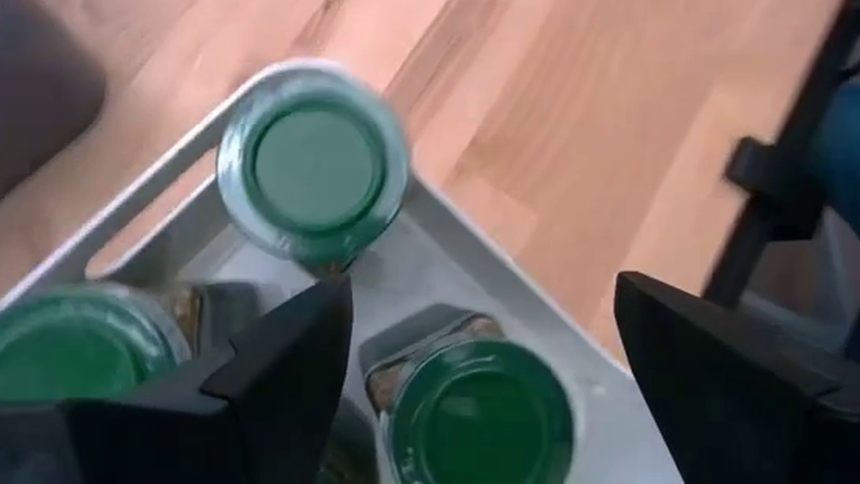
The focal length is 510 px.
**Leave the rightmost of the two items and take the other. Which one gets taken, the lid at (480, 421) or the green-lidded jar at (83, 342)?**
The green-lidded jar

**If a vertical line is drawn on the image halfway between the green-lidded jar and the lid, is the lid to its right or left?**
Right

